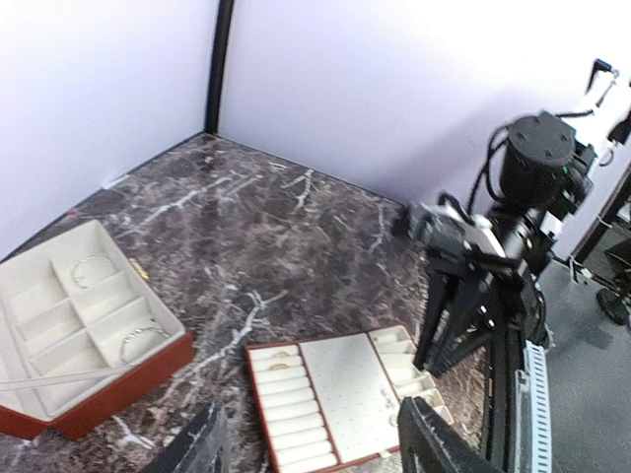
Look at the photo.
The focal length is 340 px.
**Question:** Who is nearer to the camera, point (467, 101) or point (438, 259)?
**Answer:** point (438, 259)

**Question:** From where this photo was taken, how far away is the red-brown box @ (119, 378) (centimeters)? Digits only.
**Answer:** 26.1

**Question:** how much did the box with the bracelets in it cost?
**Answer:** The photo doesn't show what it cost, so I can't tell.

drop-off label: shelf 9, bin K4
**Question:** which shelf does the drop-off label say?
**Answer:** It says shelf 9.

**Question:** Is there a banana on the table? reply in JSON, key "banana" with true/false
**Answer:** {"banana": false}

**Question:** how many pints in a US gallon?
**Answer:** 8 pints

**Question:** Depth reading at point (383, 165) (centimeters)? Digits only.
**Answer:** 76.3

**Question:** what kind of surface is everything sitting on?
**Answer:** A dark brown marble-look surface with white veins.

